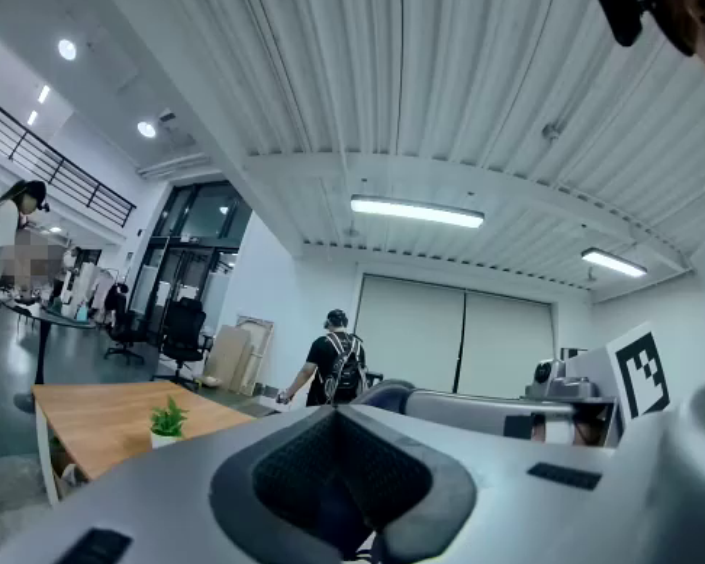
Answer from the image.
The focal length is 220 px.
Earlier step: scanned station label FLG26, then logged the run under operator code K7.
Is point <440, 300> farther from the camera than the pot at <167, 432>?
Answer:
Yes
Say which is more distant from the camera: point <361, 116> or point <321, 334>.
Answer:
Point <321, 334>
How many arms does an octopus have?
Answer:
An octopus has eight arms.
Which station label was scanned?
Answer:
The scanned station label was FLG26.
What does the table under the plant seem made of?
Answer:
Light brown wood
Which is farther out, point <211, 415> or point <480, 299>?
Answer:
Point <480, 299>
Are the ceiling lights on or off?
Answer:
The ceiling lights are on.
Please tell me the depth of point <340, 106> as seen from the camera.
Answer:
About 4.6 feet
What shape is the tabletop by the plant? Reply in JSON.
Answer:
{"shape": "rectangular"}
